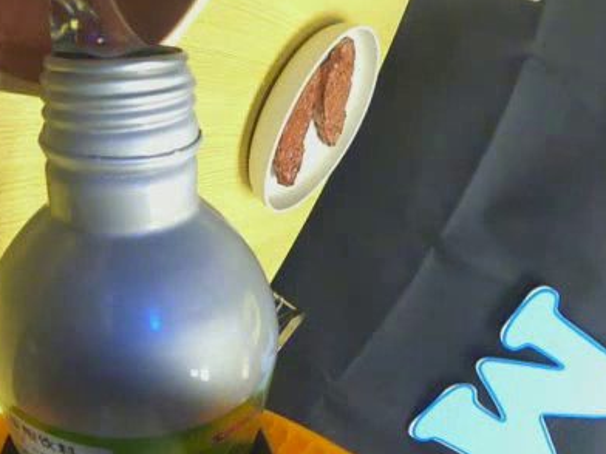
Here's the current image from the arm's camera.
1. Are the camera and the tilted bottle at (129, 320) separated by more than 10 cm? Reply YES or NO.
NO
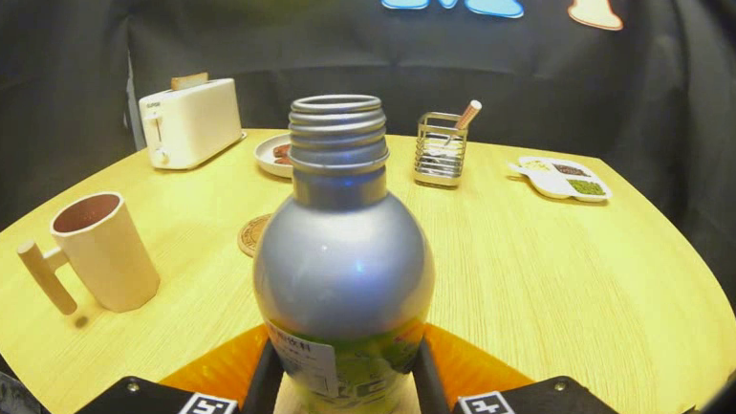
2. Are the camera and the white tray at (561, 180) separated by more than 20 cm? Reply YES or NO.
YES
